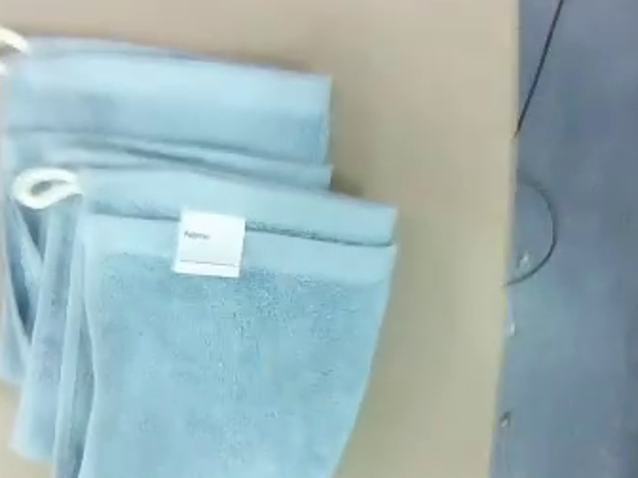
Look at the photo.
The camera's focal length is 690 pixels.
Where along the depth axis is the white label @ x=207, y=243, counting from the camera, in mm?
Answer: Roughly 346 millimetres.
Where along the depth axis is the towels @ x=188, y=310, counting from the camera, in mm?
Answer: Roughly 349 millimetres.
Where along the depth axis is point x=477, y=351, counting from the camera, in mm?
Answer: Roughly 397 millimetres.
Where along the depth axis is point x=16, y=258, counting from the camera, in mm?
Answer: Roughly 345 millimetres.
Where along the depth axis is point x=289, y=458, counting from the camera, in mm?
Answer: Roughly 362 millimetres.
